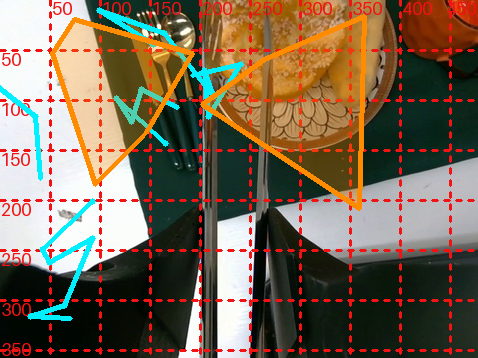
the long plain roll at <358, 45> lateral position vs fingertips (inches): right by 4.5
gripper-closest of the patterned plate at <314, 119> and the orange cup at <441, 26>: patterned plate
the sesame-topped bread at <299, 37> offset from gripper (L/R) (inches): right by 1.9
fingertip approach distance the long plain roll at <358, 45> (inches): 7.8
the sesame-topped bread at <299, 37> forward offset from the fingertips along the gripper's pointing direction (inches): 6.5
